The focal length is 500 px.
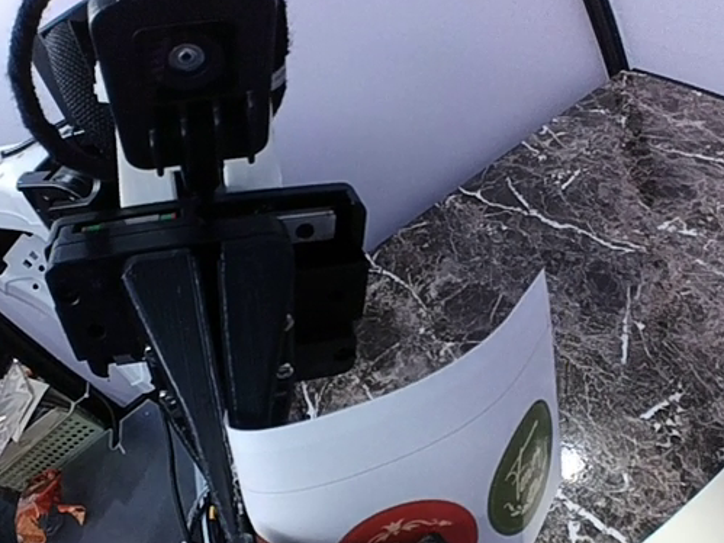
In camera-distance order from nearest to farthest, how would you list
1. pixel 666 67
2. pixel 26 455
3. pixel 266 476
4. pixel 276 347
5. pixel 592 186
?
pixel 266 476, pixel 276 347, pixel 592 186, pixel 666 67, pixel 26 455

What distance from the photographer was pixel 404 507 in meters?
0.086

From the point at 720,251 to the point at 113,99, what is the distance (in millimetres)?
498

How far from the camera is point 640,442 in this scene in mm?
329

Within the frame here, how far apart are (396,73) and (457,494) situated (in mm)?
617

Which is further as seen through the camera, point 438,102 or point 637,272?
point 438,102

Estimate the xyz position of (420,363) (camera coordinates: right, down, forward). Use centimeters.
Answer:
(6.0, 9.4, 50.4)

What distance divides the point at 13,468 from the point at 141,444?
0.289 m

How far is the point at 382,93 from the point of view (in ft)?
2.066

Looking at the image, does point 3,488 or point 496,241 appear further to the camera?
point 3,488

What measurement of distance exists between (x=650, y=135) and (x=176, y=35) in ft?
2.066

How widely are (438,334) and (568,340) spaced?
0.141m

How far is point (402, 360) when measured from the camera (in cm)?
51.7

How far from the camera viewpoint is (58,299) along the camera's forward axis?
0.128 m

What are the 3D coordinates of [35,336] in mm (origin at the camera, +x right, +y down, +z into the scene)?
(-483, 90, 623)

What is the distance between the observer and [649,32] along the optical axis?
60.4cm

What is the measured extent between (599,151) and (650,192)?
0.111m

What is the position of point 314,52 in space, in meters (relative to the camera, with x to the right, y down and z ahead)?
(-0.057, -0.272, 0.578)

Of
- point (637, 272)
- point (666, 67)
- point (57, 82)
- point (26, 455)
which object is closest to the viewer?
point (57, 82)

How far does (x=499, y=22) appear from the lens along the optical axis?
0.634 metres

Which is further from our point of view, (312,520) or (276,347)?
(276,347)

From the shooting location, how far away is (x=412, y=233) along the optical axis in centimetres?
66.3

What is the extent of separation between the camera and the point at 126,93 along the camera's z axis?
0.290ft
